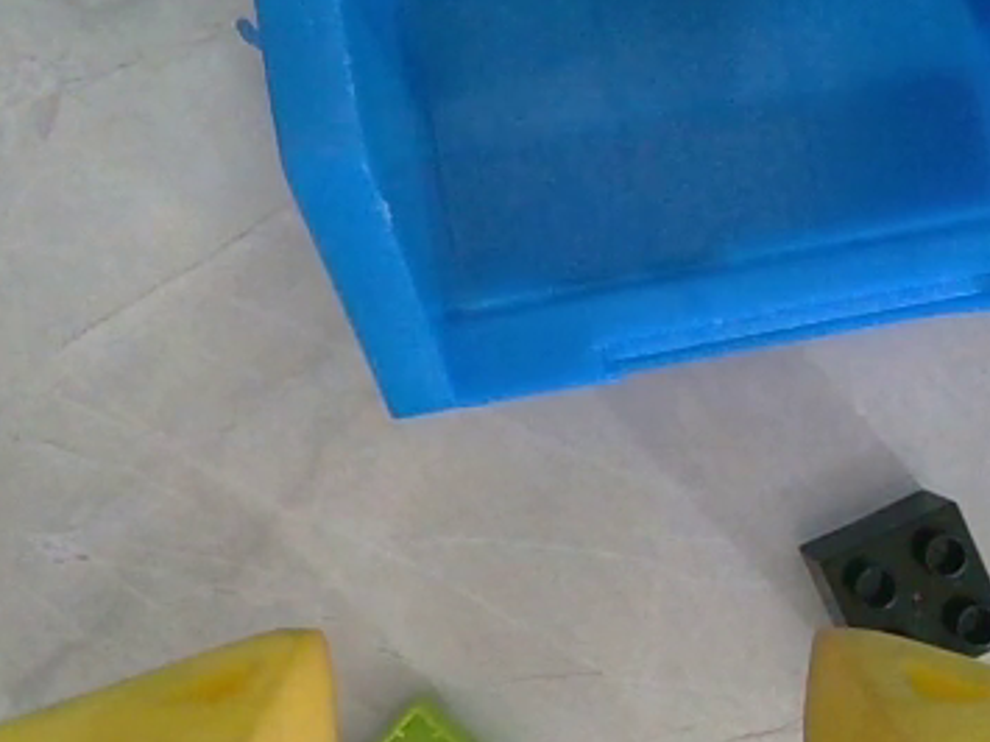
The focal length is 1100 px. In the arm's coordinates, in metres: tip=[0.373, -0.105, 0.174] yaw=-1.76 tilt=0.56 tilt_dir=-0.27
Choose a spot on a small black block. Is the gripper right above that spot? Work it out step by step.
Small black block: pixel (902, 573)
Spot straight below the gripper: (534, 508)
Offset right in the picture ≈ 0.077 m
Offset up in the picture ≈ -0.013 m
Picture right, in the arm's axes = (cos(yaw), sin(yaw)) = (cos(-1.76), sin(-1.76)) = (-0.188, -0.982)
Picture up, in the arm's axes = (-sin(yaw), cos(yaw)) = (0.982, -0.188)
Move = offset right · picture right + offset up · picture up = 0.077 · (-0.188, -0.982) + (-0.013) · (0.982, -0.188) = (-0.027, -0.073) m
Target = tip + move = (0.373, -0.105) + (-0.027, -0.073) = (0.346, -0.178) m
Distance to move = √((-0.027)² + (-0.073)²) = 0.078 m
Lined up (within 0.02 m)? 0.078 ≥ 0.02, so no
